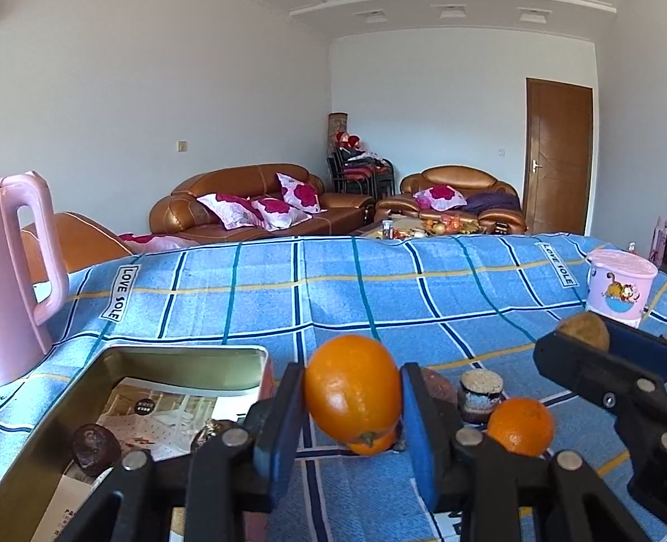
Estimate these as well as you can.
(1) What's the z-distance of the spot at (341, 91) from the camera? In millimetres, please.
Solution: 4276 millimetres
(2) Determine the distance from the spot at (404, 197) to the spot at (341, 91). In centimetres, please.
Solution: 199.1 centimetres
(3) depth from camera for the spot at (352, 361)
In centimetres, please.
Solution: 10.7 centimetres
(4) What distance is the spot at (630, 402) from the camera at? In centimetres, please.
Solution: 6.8 centimetres
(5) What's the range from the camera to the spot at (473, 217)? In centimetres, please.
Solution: 301.1 centimetres
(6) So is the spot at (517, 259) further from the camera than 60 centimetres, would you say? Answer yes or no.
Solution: no
